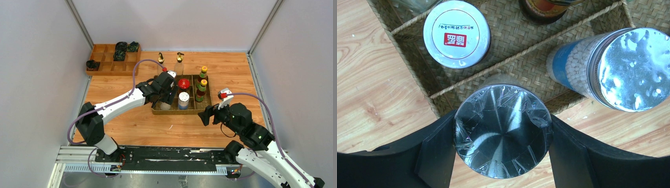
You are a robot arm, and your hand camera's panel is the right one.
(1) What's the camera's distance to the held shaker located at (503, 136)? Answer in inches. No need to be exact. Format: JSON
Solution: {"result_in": 5}
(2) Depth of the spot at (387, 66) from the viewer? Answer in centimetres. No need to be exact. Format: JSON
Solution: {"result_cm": 27}
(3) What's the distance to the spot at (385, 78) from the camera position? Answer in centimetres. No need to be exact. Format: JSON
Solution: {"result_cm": 27}
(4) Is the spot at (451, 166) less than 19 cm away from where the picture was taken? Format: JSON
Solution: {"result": true}
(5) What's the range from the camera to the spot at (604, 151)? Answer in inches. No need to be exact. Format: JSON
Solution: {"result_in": 3}
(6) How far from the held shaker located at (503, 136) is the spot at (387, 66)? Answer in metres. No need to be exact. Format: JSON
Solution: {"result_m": 0.24}
